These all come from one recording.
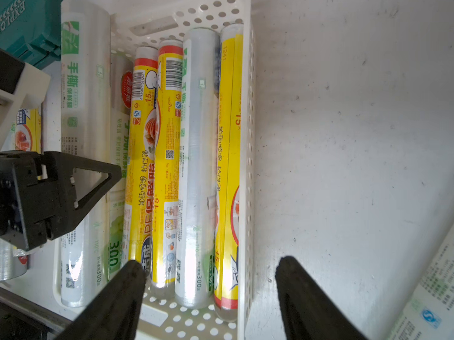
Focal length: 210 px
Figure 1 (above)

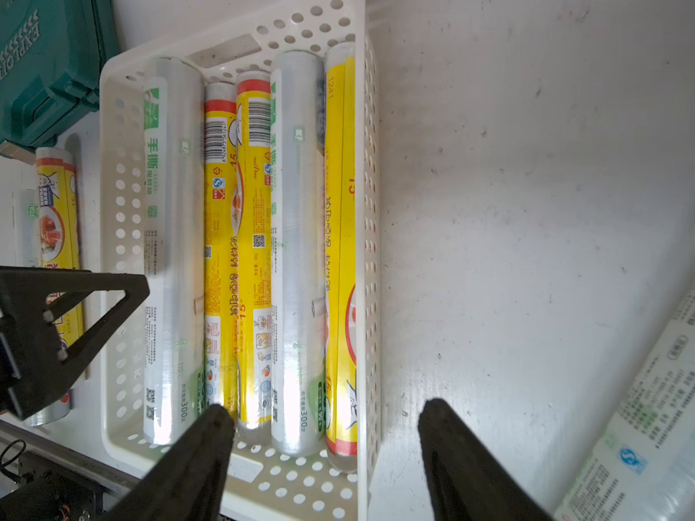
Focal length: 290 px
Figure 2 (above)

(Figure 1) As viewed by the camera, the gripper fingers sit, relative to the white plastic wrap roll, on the right.
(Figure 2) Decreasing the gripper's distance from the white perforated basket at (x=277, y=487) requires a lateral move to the left.
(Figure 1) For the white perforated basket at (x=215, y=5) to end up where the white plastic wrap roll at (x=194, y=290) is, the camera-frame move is 2.3 cm left, 29.1 cm down and 1.8 cm forward.
